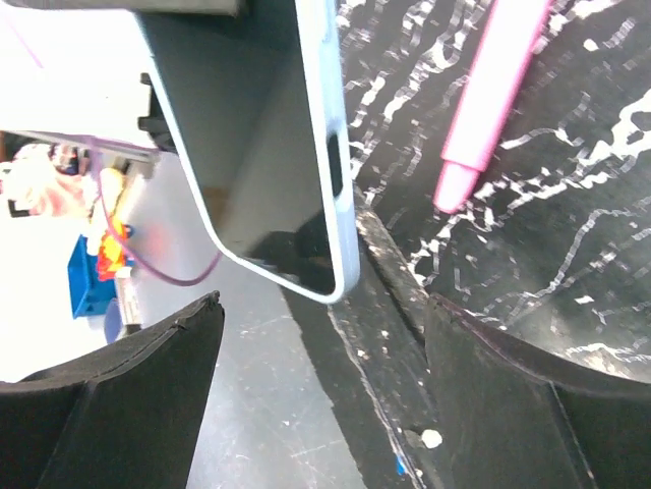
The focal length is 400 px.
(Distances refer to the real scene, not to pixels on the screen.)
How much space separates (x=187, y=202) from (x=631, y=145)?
1.907 feet

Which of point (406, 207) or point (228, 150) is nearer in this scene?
point (228, 150)

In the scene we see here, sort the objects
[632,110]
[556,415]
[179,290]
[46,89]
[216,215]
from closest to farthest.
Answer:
[556,415], [216,215], [632,110], [46,89], [179,290]

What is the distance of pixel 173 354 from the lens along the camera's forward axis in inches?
3.92

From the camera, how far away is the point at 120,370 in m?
0.077

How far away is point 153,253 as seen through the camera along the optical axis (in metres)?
0.735

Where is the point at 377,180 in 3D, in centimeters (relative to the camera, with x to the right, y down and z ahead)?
(4.8, -6.3, 37.2)

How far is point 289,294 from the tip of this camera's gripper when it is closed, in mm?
304

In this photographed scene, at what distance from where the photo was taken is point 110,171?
876 millimetres

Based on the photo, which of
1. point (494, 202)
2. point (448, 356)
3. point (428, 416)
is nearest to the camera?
point (448, 356)

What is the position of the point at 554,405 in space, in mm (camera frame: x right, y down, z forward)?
(36, 25, 63)

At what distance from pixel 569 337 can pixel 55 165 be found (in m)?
1.348

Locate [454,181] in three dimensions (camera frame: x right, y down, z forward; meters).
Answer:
(0.093, -0.049, 0.290)

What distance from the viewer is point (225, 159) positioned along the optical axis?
0.136m

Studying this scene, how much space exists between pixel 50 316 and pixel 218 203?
246.7cm

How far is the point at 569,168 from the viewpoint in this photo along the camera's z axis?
0.258 m

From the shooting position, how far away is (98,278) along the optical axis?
210.8 centimetres

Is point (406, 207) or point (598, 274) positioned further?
point (406, 207)

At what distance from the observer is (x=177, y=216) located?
67.3 centimetres

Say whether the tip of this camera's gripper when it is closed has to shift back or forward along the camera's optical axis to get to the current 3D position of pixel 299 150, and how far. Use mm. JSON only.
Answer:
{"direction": "back", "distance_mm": 40}

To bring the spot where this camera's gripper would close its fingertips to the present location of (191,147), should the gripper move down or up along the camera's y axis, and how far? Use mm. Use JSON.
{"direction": "up", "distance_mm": 57}

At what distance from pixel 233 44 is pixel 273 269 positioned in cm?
8.0

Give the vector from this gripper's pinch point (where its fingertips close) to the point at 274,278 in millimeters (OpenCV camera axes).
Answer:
(-19, -8, 10)

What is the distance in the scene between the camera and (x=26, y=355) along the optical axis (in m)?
1.940

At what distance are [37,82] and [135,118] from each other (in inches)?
3.70

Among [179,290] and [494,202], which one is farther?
[179,290]

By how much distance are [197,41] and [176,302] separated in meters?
0.600
